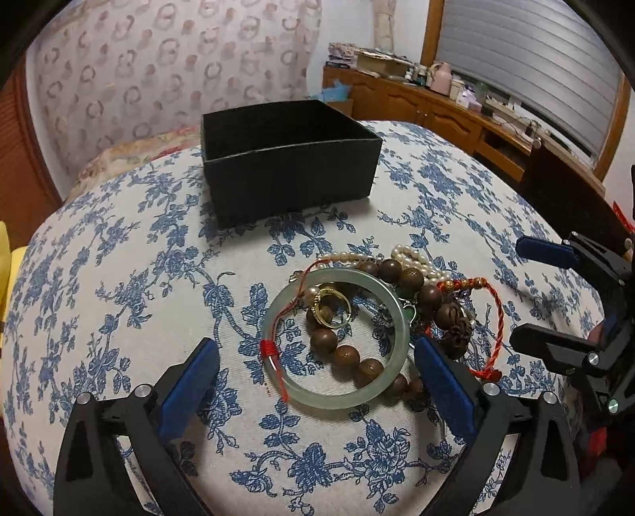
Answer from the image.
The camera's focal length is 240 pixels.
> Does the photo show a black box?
Yes.
